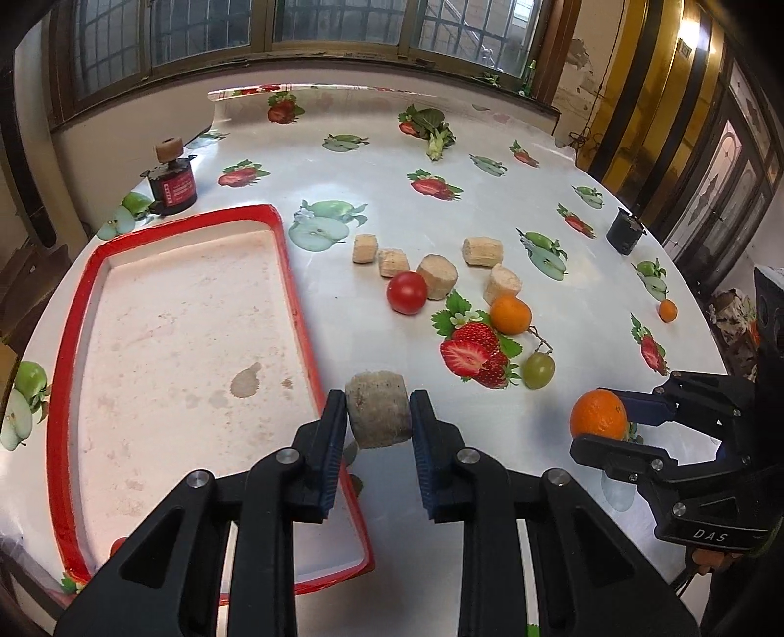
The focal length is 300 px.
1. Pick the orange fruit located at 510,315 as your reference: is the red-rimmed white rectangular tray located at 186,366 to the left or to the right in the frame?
Left
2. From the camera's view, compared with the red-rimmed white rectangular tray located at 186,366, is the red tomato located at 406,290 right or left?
Right
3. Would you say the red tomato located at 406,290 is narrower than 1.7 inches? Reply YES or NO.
YES
